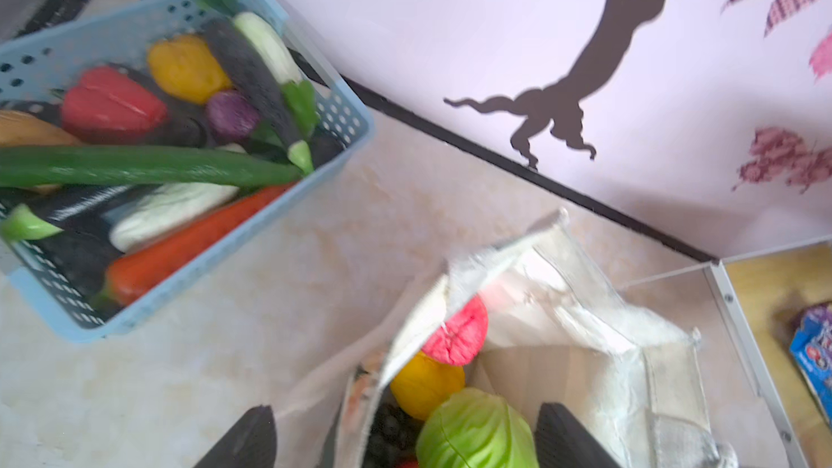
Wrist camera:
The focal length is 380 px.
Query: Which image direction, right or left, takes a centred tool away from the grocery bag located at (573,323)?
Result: left
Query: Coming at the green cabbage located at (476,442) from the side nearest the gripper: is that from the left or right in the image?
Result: left
